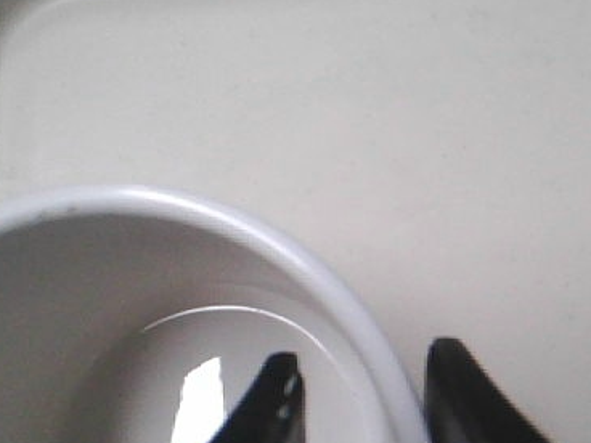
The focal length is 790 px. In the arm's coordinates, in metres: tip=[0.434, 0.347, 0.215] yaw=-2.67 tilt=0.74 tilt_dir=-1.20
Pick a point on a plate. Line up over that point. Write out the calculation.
Plate: pixel (492, 114)
Spot straight below the gripper: (378, 408)
Error right in the picture ≈ 0.043 m
Error up in the picture ≈ 0.090 m
Picture right, in the arm's axes = (cos(yaw), sin(yaw)) = (cos(-2.67), sin(-2.67)) = (-0.891, -0.454)
Picture up, in the arm's axes = (-sin(yaw), cos(yaw)) = (0.454, -0.891)
Move = error right × picture right + error up × picture up = 0.043 × (-0.891, -0.454) + 0.090 × (0.454, -0.891) = (0.003, -0.100) m
Target = tip + move = (0.434, 0.347) + (0.003, -0.100) = (0.437, 0.247) m
Distance to move = √(0.003² + (-0.100)²) = 0.100 m
Lined up already (within 0.02 m)? 0.100 ≥ 0.02, so no
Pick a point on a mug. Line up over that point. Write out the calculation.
Mug: pixel (42, 355)
Spot straight below the gripper: (378, 408)
Error right in the picture ≈ -0.062 m
Error up in the picture ≈ 0.015 m
Picture right, in the arm's axes = (cos(yaw), sin(yaw)) = (cos(-2.67), sin(-2.67)) = (-0.891, -0.454)
Picture up, in the arm's axes = (-sin(yaw), cos(yaw)) = (0.454, -0.891)
Move = error right × picture right + error up × picture up = -0.062 × (-0.891, -0.454) + 0.015 × (0.454, -0.891) = (0.062, 0.015) m
Target = tip + move = (0.434, 0.347) + (0.062, 0.015) = (0.496, 0.362) m
Distance to move = √(0.062² + 0.015²) = 0.064 m
Lined up already (within 0.02 m)? 0.064 ≥ 0.02, so no
